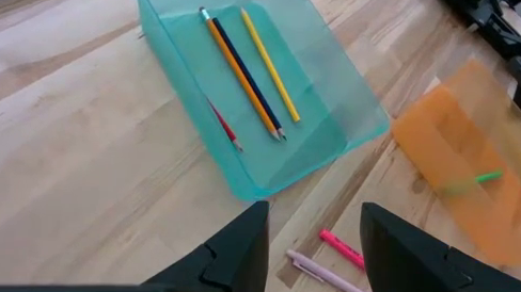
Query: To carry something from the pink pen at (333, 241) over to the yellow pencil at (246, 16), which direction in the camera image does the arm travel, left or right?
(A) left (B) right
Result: A
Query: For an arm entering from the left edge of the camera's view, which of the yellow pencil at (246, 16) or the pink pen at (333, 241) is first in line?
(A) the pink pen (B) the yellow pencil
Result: B
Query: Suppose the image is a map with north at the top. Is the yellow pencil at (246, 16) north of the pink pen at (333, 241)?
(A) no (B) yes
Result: B
